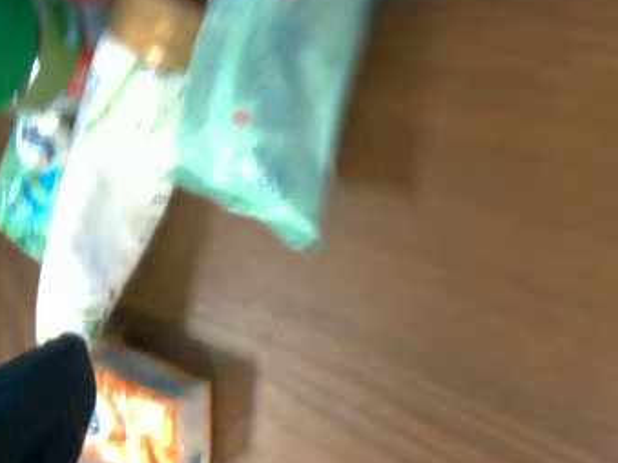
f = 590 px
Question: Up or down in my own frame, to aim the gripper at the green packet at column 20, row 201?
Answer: Move the gripper down.

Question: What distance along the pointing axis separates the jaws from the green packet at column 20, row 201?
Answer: That'd be 0.192m.

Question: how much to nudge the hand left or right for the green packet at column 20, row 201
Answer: From here, 0.188m left.

